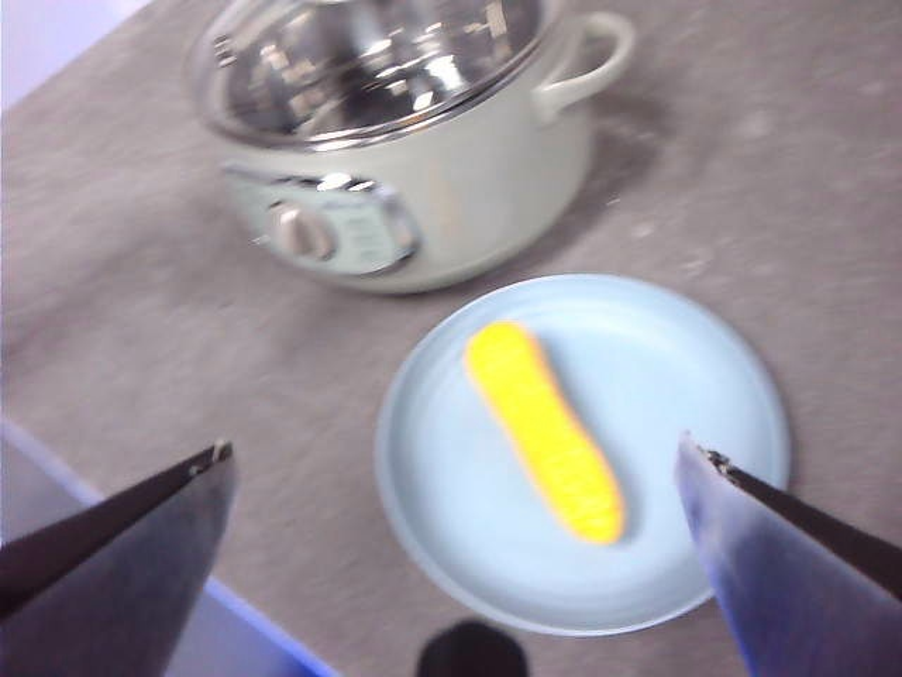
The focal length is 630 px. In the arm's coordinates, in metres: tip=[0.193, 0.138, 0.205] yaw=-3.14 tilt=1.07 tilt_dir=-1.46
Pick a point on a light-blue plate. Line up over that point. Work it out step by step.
Light-blue plate: at (650, 367)
Going straight down, the gripper lands at: (541, 671)
Offset right in the picture ~ 0.072 m
Offset up in the picture ~ 0.150 m
Picture right, in the arm's axes = (cos(yaw), sin(yaw)) = (cos(-3.14), sin(-3.14)) = (-1.000, -0.002)
Picture up, in the arm's axes = (-sin(yaw), cos(yaw)) = (0.002, -1.000)
Move = offset right * picture right + offset up * picture up = 0.072 * (-1.000, -0.002) + 0.150 * (0.002, -1.000) = (-0.072, -0.150) m
Target = tip + move = (0.193, 0.138) + (-0.072, -0.150) = (0.121, -0.012) m
Distance to move = sqrt((-0.072)**2 + (-0.150)**2) = 0.166 m
Lined up already (within 0.02 m)? 0.166 >= 0.02, so no
